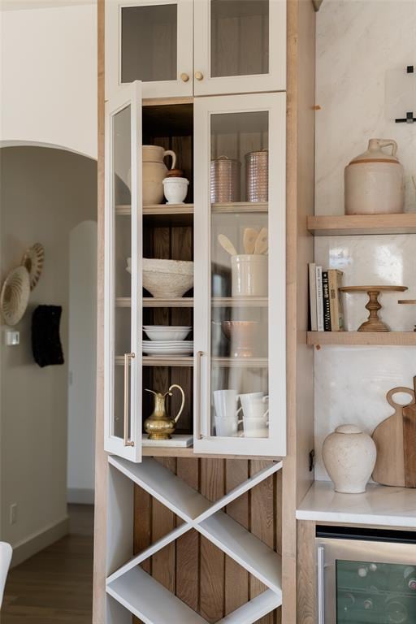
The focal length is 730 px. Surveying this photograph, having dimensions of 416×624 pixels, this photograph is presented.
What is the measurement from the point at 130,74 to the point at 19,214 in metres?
2.19

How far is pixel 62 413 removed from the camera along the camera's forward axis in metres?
5.24

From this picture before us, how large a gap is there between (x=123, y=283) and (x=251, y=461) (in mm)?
886

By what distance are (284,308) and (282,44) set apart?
0.89 metres

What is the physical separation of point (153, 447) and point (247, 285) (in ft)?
2.15

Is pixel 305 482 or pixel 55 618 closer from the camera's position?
pixel 305 482

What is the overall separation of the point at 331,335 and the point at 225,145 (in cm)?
81

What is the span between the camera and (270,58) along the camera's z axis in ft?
8.13

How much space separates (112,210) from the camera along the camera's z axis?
2545 mm

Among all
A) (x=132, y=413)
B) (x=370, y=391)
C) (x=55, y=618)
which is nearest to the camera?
(x=132, y=413)

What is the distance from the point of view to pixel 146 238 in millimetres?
2918

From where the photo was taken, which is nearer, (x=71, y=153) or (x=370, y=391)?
(x=370, y=391)

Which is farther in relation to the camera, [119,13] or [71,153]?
[71,153]

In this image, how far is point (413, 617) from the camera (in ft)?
7.81

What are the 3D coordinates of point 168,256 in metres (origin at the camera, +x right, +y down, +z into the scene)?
(-0.16, -0.22, 2.92)

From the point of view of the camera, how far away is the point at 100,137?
2617mm

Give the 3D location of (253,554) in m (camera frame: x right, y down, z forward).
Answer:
(0.16, 0.87, 2.62)

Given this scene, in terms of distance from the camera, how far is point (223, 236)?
2.54 meters

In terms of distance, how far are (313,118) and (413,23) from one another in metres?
0.54

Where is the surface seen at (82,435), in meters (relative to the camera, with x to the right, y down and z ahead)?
(-1.07, 1.05, 6.21)

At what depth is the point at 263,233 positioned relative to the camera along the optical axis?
2.50 meters

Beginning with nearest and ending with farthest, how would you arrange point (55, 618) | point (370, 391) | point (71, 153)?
point (370, 391)
point (55, 618)
point (71, 153)

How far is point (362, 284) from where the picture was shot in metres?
2.94
